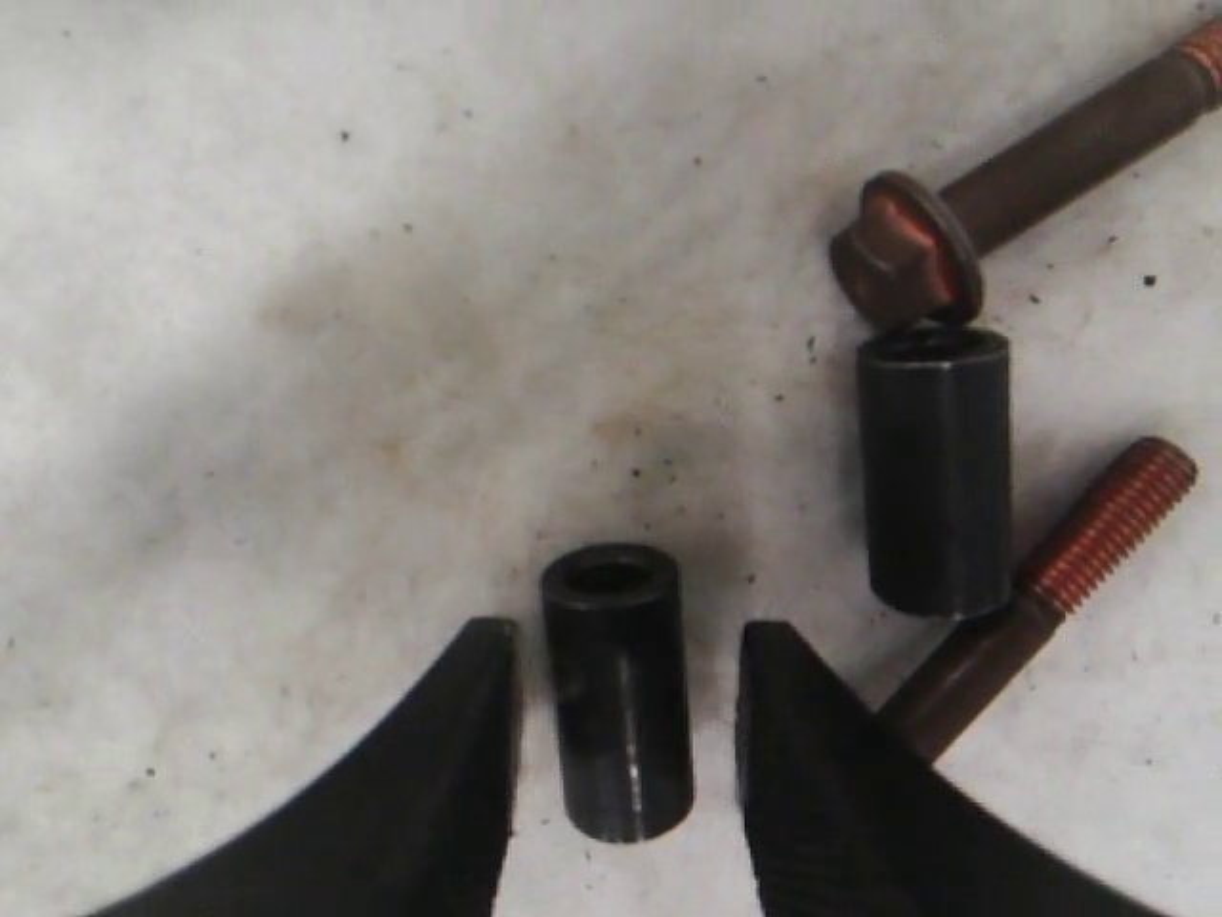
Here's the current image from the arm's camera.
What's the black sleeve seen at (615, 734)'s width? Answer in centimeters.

Around 1.6 cm

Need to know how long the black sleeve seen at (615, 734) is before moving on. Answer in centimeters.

Around 3.7 cm

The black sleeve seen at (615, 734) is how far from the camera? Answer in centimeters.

Around 11.6 cm

